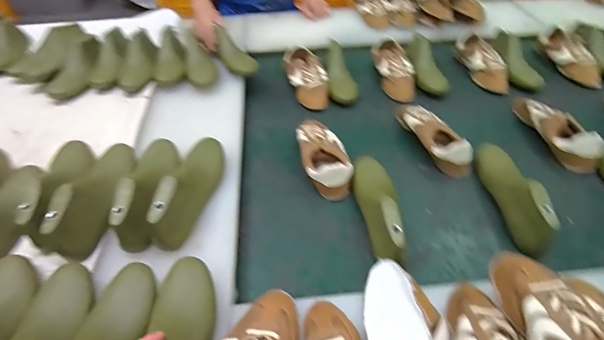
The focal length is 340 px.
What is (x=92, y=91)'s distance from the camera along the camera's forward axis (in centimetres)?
91.1

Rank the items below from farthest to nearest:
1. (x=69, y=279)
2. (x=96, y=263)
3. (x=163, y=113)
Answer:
(x=163, y=113), (x=96, y=263), (x=69, y=279)

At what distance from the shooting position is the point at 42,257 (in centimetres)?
57.0

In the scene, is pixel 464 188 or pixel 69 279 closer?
pixel 69 279

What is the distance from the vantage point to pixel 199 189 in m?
0.63

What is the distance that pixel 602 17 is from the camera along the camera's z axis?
1238 mm

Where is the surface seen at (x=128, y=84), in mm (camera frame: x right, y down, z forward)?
(-467, -230, 907)

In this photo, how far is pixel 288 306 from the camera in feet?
1.58

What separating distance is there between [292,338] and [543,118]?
0.75 meters

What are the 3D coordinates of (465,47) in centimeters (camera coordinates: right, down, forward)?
(50.8, -38.2, 104.9)

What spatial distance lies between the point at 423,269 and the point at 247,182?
388mm

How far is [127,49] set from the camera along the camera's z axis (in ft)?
3.10

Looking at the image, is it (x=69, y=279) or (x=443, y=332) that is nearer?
(x=443, y=332)

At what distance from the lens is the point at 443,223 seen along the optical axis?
66.5 centimetres

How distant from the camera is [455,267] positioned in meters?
0.58

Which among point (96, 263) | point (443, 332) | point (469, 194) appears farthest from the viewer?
point (469, 194)

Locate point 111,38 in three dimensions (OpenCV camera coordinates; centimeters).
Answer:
(-54.3, -37.3, 96.0)

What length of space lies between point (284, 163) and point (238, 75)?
1.150ft

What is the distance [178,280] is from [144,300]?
0.06m

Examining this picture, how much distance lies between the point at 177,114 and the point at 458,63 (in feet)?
2.78

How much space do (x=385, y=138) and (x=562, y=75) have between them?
0.62 metres

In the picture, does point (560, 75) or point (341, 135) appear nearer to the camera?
point (341, 135)

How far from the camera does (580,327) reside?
1.099ft
